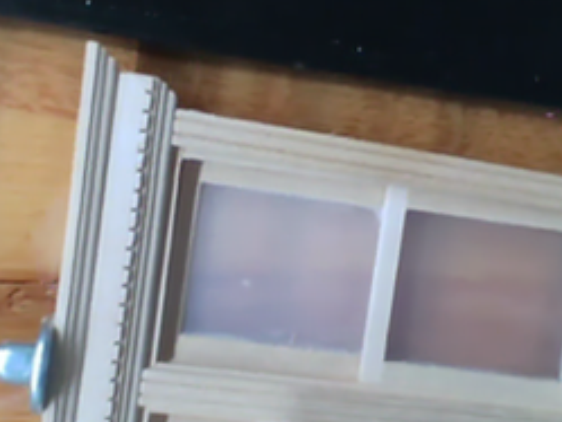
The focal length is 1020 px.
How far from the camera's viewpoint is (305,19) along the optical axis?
254 mm

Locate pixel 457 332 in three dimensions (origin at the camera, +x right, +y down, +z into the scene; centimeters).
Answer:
(4.7, 3.3, 27.0)

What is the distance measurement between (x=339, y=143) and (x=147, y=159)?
48 millimetres

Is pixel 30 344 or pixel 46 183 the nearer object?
pixel 30 344

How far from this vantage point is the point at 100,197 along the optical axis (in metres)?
0.24

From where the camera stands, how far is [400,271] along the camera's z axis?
268 millimetres

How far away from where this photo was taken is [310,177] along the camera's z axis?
0.26 meters

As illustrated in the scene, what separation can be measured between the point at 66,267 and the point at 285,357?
0.205ft

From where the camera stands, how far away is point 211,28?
0.25m

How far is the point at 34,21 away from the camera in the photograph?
0.25 meters

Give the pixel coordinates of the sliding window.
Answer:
[353,364]

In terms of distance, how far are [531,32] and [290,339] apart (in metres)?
0.10

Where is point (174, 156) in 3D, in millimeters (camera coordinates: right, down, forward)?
(-26, -13, 250)

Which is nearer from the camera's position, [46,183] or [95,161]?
[95,161]

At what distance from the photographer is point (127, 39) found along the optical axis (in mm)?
249

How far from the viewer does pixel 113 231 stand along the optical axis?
241 millimetres

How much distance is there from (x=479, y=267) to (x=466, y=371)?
2.8 cm

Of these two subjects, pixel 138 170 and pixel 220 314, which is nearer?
pixel 138 170
